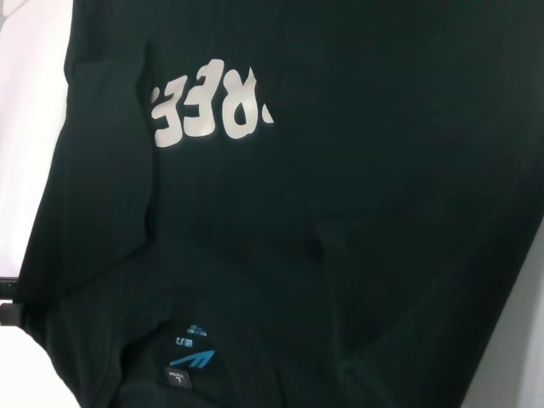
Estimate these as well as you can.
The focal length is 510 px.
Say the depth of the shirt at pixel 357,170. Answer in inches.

10.3 inches.

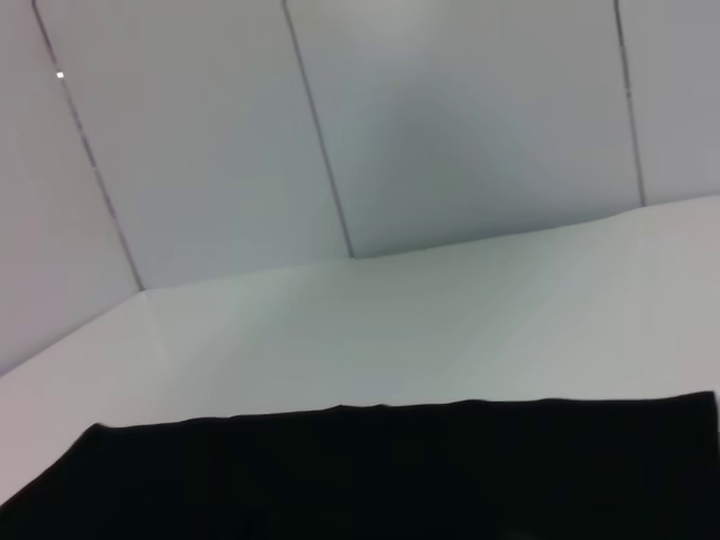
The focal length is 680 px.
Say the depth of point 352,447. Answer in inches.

18.8 inches.

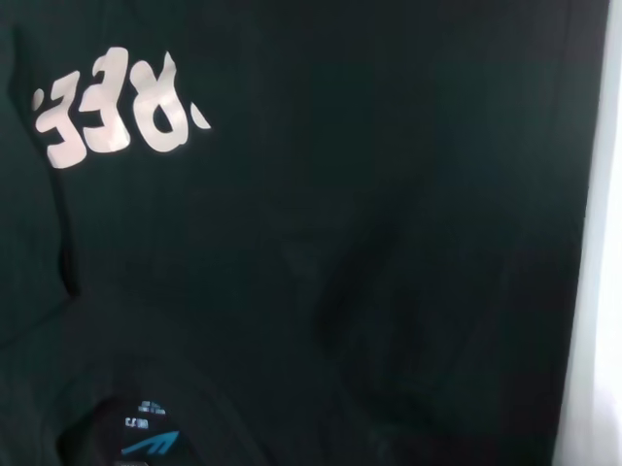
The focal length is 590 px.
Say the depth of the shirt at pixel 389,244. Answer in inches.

8.8 inches.

